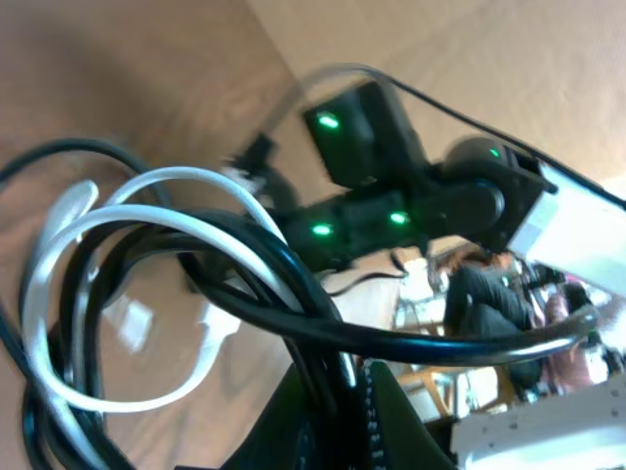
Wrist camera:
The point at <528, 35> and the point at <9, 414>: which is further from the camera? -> the point at <528, 35>
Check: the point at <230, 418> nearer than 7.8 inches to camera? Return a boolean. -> false
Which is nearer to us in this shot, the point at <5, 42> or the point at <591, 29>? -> the point at <5, 42>
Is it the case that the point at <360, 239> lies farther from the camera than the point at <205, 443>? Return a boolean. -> false
